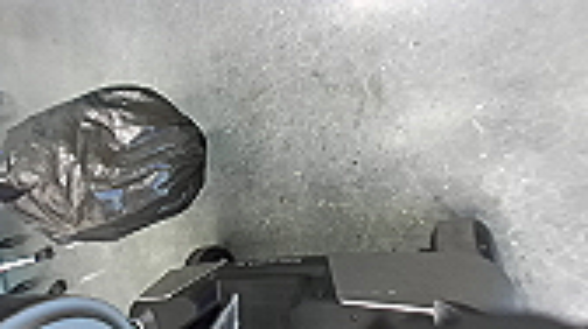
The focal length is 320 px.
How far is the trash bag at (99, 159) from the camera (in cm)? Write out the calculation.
Real size ~ 23.2 cm
Edges: (73, 98), (129, 229)
Size in pixels = sqrt((129 - 73)**2 + (229 - 98)**2) = 142 px
Depth = focal length * real size / size in pixels = 320 * 23.2 / 142 = 52.3 cm
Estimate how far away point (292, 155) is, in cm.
69.1
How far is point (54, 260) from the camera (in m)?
1.470
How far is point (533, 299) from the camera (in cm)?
48.9
